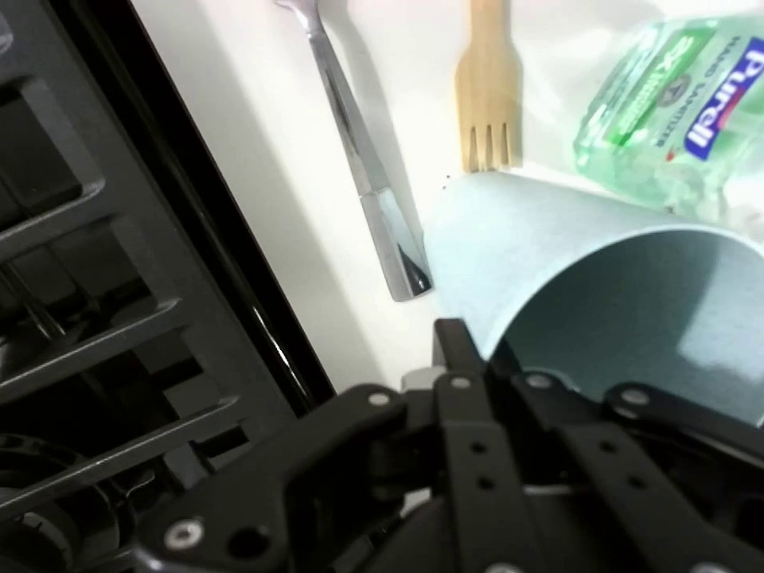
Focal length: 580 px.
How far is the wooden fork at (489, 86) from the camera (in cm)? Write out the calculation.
Actual size ≈ 2.9 cm
Edges: (454, 86), (521, 86)
Apparent size = 521 - 454 = 67 px
Distance = focal length * actual size / apparent size = 580 * 2.9 / 67 = 25.1 cm
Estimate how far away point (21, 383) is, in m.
0.23
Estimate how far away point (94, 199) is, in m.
0.21
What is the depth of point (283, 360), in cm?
27.9
